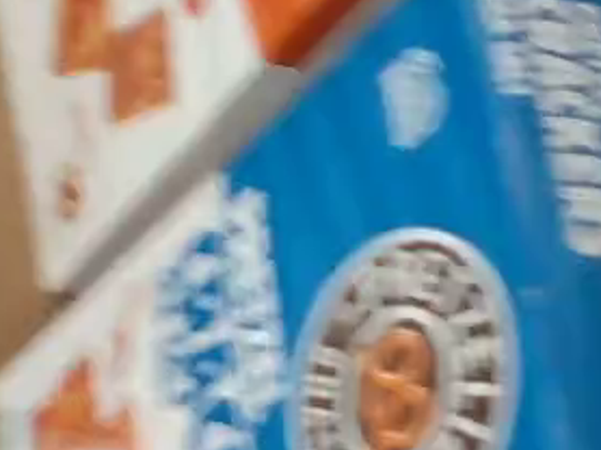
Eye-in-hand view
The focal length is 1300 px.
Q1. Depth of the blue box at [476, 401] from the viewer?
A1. Somewhere near 21.0cm.

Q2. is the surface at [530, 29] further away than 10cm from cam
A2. yes

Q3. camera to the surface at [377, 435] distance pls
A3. The depth is 22.9cm.

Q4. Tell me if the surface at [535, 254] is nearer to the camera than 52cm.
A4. yes

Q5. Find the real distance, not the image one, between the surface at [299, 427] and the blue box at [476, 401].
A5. The distance is about 4.8cm.

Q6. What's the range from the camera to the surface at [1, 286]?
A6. About 40.3cm from the camera.

